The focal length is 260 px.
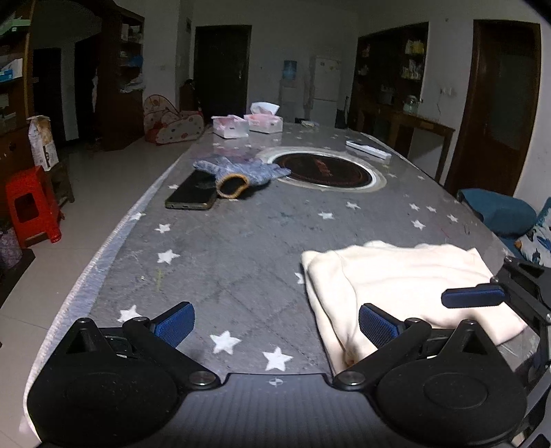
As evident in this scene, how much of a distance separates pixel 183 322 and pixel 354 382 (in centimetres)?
9.5

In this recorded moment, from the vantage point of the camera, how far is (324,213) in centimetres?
38.5

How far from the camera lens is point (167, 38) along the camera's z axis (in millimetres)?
2760

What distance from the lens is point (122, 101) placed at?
2800 millimetres

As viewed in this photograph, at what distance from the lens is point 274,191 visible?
0.439 metres

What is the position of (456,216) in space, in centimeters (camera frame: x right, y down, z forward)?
(37.5, -5.4, 44.0)

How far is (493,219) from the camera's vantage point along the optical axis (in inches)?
37.48

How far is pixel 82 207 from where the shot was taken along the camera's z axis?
165.1cm

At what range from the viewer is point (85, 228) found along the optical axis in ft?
4.667

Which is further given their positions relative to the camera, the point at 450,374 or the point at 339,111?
the point at 339,111

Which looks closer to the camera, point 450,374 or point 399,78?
point 450,374

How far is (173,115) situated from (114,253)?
3.890m

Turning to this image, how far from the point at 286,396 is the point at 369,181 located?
558mm

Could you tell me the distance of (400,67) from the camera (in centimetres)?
269.9

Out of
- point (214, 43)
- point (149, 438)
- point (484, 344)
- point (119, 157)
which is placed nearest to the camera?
point (149, 438)

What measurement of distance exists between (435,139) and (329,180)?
261.1 centimetres

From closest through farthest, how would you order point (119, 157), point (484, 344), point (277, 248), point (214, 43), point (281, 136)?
point (484, 344) → point (277, 248) → point (281, 136) → point (119, 157) → point (214, 43)

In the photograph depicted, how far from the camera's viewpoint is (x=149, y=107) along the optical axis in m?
3.312

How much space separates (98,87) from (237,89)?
2.539m

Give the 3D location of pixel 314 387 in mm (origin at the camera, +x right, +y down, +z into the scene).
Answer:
(9, 36, 56)

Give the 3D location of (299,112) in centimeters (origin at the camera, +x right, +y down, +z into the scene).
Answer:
(41.7, -246.3, 441.7)

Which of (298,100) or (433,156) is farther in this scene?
(298,100)

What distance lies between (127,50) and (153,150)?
1742 mm
